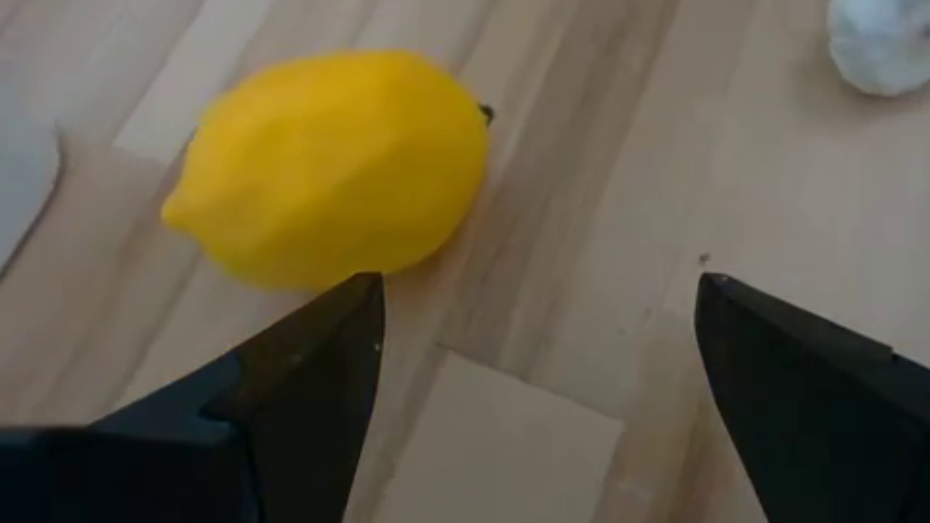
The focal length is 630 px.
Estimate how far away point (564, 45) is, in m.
0.18
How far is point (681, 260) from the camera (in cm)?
14.7
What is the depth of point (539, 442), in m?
0.14
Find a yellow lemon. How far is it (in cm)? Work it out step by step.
Position in the image: (326, 188)
Opposite edges: (164, 205), (486, 136)
Size in the image = sqrt((486 - 164)^2 + (205 - 136)^2) = 329 px
Real size ≈ 7.1 cm
Distance = focal length * real size / size in the image = 630 * 7.1 / 329 = 13.6 cm
